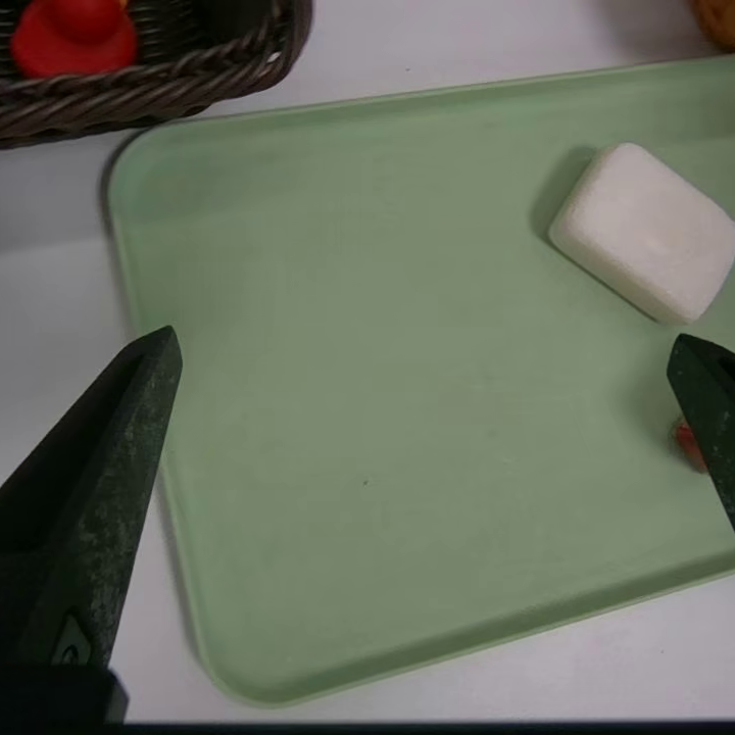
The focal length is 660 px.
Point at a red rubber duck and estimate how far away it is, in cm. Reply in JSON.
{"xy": [75, 34], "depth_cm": 26.6}
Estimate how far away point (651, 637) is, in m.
0.333
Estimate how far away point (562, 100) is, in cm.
34.9
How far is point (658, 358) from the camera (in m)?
0.346
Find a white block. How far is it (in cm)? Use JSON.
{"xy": [642, 231], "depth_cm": 32.0}
